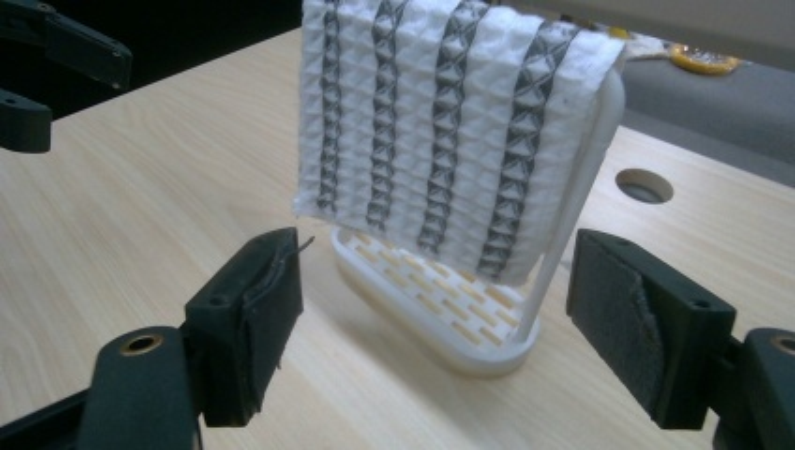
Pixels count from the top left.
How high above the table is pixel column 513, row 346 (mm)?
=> 25
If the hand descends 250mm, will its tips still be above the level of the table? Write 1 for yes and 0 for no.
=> 0.
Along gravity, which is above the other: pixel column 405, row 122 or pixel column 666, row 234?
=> pixel column 405, row 122
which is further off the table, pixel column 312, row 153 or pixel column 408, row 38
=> pixel column 408, row 38
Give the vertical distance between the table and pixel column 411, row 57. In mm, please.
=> 179
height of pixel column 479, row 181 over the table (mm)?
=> 136
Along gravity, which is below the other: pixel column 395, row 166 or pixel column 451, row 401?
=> pixel column 451, row 401
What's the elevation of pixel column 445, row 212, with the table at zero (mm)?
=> 109
